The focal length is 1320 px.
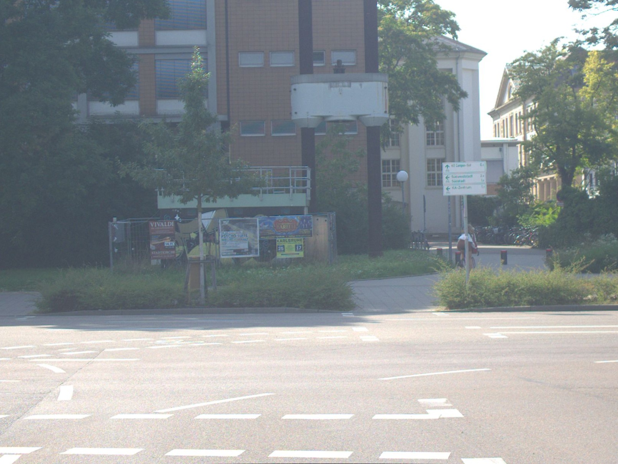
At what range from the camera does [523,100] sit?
227ft

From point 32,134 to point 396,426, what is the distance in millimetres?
34445

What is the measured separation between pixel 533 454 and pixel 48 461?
3162mm

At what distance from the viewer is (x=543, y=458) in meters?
8.47

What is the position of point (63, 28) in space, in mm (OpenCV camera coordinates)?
(-8389, -6880, 45223)

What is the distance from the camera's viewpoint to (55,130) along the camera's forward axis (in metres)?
42.8

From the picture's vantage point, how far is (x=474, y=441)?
9170 mm

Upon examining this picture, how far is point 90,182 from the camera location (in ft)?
143

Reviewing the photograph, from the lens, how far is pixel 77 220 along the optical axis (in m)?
49.3

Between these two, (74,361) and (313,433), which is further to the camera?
(74,361)

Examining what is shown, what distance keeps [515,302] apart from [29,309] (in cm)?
1241

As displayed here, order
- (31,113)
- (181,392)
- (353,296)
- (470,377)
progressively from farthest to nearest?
1. (31,113)
2. (353,296)
3. (470,377)
4. (181,392)

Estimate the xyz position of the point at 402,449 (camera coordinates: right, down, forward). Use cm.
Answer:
(62, 144, 880)

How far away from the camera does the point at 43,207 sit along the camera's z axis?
158 ft

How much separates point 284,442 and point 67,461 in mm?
1533

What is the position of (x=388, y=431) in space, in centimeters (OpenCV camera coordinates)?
(59, 145, 969)

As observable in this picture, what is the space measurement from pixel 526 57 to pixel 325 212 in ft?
79.2

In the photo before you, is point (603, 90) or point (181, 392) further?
point (603, 90)

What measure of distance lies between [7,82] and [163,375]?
105ft

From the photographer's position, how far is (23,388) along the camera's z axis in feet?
44.7

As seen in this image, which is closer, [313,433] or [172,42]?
[313,433]

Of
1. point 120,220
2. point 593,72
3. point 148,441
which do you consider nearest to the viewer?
point 148,441

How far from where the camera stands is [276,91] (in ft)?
228
